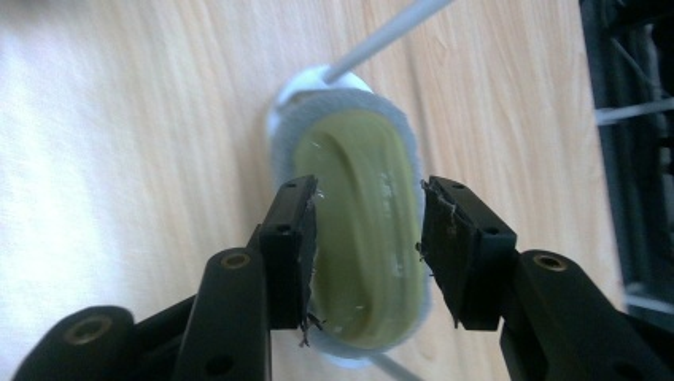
- depth reading for the spot at column 154, row 16: 6.9 in
- the spot at column 539, row 218 distance from the spot at column 216, row 72: 11.4 in
- camera-to-spot at column 496, row 142 distance: 11.2 in
- distance camera to the spot at column 627, row 164: 73.3 in
- how much farther the spot at column 539, row 218 is than the spot at column 226, row 294: 9.7 in
- the spot at column 216, row 72 depth (from camera): 7.4 in
- the spot at column 493, row 81 camera range: 11.2 in
